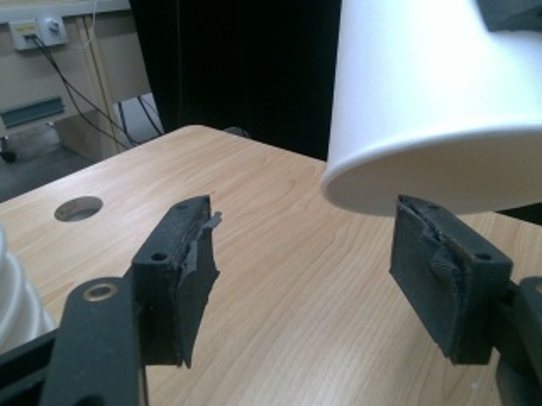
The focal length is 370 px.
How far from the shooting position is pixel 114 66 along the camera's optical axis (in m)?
1.43

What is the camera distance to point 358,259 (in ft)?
1.05

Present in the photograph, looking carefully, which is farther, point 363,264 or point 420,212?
point 363,264

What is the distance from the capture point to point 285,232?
0.35m

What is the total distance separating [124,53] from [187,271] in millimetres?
1590

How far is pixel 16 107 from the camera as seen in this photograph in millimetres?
1236

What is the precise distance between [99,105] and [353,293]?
57.11 inches

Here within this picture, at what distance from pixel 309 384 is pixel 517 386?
0.597 ft

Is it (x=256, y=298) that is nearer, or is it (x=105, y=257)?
(x=256, y=298)

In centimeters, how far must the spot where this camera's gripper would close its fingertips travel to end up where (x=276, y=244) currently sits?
22.9

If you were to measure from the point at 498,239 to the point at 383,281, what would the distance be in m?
0.13

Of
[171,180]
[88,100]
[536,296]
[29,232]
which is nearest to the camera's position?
[536,296]

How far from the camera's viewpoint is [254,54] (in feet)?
4.17

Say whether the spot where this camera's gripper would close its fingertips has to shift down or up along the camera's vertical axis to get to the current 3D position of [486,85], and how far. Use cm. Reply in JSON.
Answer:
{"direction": "up", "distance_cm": 3.5}

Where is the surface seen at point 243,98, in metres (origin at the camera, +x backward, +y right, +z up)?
(-1.411, -0.108, 0.401)

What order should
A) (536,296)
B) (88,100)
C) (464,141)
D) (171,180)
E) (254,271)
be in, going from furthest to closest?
(88,100) → (171,180) → (254,271) → (464,141) → (536,296)

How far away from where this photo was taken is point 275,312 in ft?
0.90

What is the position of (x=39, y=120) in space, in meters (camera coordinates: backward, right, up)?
(-1.309, -0.841, 0.299)

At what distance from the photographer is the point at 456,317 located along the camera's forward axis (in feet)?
0.24

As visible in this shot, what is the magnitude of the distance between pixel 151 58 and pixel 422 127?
55.67 inches

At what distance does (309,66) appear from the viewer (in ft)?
3.83

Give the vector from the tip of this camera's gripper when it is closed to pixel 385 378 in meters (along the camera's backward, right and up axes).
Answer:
(-0.118, 0.063, -0.104)

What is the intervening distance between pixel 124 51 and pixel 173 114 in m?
0.33

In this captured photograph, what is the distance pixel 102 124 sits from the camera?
1511 millimetres

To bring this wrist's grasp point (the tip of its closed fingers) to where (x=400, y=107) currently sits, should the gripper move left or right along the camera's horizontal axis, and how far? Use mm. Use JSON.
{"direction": "right", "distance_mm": 25}

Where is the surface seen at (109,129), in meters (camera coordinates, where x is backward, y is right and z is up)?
(-1.538, -0.687, 0.313)

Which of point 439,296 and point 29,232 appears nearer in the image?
point 439,296
